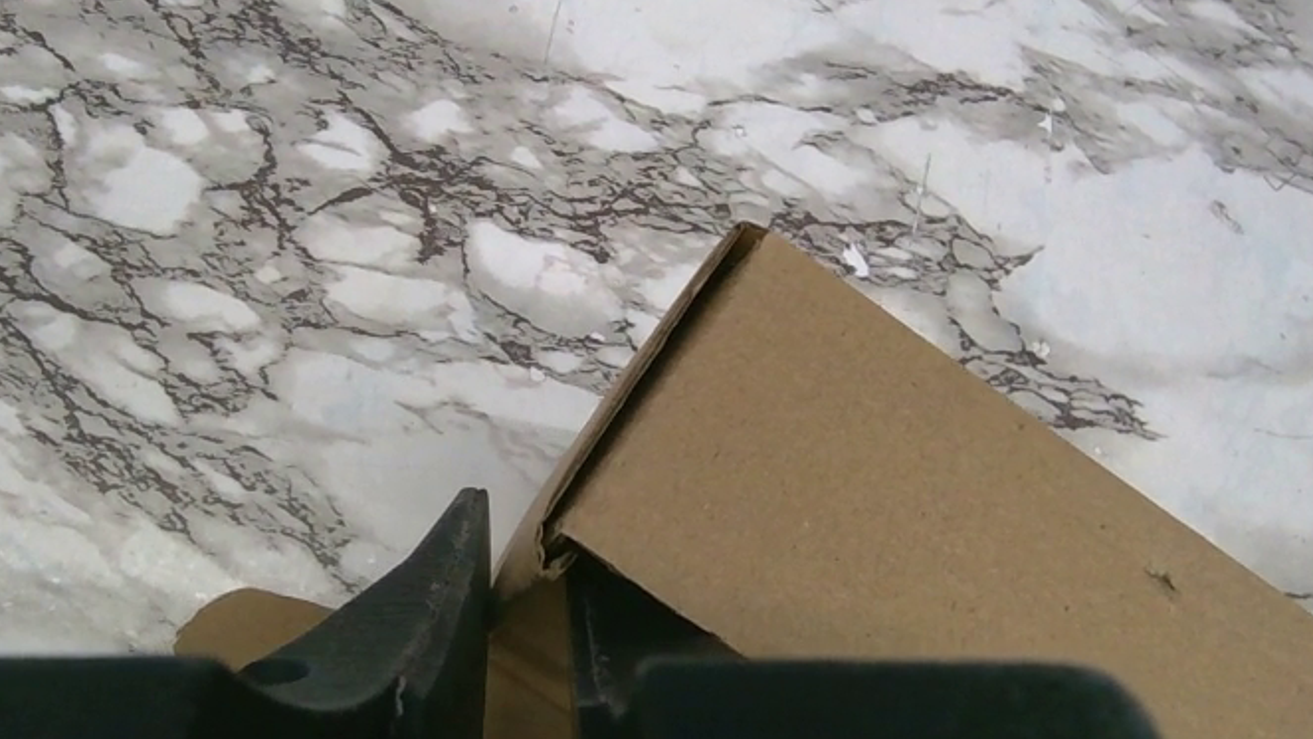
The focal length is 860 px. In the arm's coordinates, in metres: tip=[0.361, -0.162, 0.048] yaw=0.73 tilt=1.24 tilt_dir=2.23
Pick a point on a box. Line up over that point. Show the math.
Box: at (805, 478)
Where the gripper would land: (528, 508)
Error right in the image ~ 0.022 m
Error up in the image ~ -0.009 m, ignoring height (the point only appears above the landing spot because of the viewpoint)
Image right, in the arm's axes = (cos(yaw), sin(yaw)) = (cos(0.73), sin(0.73)) = (0.745, 0.667)
Image up, in the arm's axes = (-sin(yaw), cos(yaw)) = (-0.667, 0.745)
Move = error right * image right + error up * image up = 0.022 * (0.745, 0.667) + (-0.009) * (-0.667, 0.745) = (0.022, 0.008) m
Goal = tip + move = (0.361, -0.162) + (0.022, 0.008) = (0.383, -0.154) m
Length of the move = sqrt(0.022**2 + 0.008**2) = 0.023 m
Lined up already (within 0.02 m)? 0.023 >= 0.02, so no
